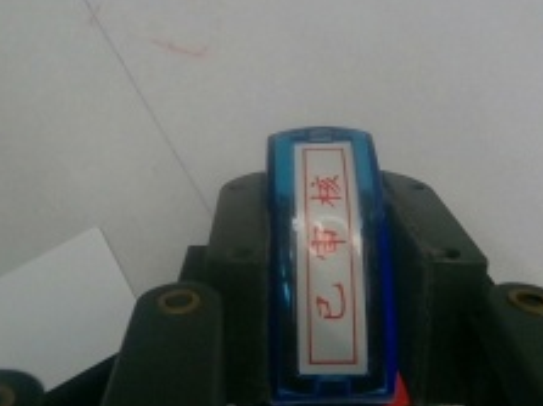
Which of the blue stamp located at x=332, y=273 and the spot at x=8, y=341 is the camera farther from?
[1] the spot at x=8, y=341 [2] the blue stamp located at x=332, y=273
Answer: [1]
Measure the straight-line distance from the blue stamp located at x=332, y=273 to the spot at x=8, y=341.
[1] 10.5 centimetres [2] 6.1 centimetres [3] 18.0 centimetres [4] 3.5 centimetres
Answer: [1]
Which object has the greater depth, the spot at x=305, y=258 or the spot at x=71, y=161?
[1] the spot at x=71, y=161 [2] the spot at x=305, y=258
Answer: [1]
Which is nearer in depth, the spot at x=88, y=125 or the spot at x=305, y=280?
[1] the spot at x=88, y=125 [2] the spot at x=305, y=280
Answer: [2]
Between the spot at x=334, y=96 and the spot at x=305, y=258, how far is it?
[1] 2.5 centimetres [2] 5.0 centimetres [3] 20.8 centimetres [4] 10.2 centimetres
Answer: [4]
